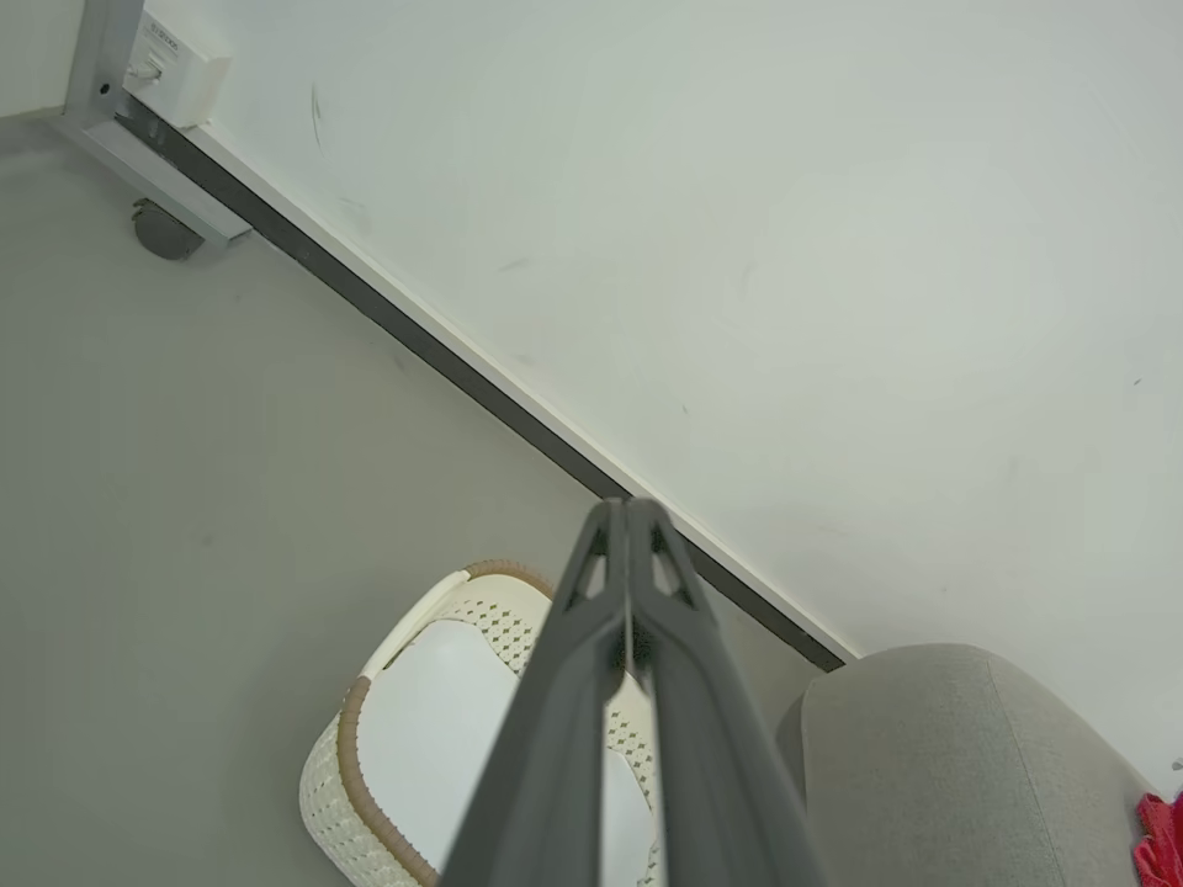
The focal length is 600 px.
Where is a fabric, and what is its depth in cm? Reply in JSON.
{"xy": [970, 790], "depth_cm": 53.0}
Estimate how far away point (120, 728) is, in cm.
39.3
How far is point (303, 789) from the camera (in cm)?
39.1
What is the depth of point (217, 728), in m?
0.430
